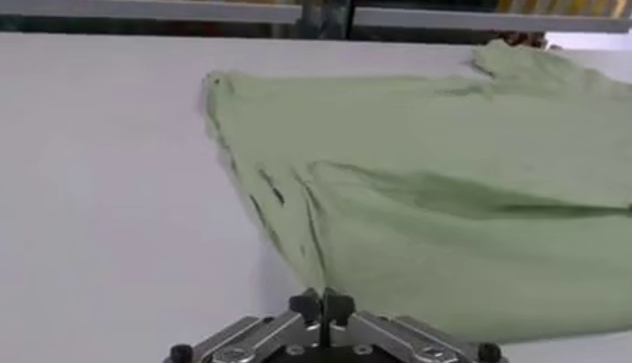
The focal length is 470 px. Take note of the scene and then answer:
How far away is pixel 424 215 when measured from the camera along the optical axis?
0.923 ft

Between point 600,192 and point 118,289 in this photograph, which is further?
point 600,192

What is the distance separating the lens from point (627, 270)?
0.987 feet

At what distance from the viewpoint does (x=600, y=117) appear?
50.0cm

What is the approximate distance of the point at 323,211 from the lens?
11.17 inches

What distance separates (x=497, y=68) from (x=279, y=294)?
0.448m

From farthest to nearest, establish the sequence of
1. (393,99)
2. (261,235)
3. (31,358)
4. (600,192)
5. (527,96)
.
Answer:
1. (527,96)
2. (393,99)
3. (600,192)
4. (261,235)
5. (31,358)

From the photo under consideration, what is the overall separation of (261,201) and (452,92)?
0.916 feet

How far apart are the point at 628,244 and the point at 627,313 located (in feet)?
0.205

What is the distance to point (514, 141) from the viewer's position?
0.418m

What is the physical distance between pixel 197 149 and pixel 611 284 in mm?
282

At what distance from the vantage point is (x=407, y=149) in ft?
1.158

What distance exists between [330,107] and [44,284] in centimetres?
26.3

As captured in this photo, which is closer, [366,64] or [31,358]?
[31,358]

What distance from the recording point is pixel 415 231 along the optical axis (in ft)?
0.920

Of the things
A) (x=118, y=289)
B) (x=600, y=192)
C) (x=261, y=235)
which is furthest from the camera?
(x=600, y=192)

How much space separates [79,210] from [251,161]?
0.368ft

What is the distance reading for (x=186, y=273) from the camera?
238 millimetres

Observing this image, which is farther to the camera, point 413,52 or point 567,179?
point 413,52

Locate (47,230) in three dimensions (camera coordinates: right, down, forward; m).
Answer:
(-0.144, 0.026, 0.240)

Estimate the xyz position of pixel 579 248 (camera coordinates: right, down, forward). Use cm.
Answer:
(16.9, 4.3, 30.6)

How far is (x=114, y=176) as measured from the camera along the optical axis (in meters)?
0.290

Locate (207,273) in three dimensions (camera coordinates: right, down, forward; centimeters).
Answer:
(-5.7, 4.9, 24.1)
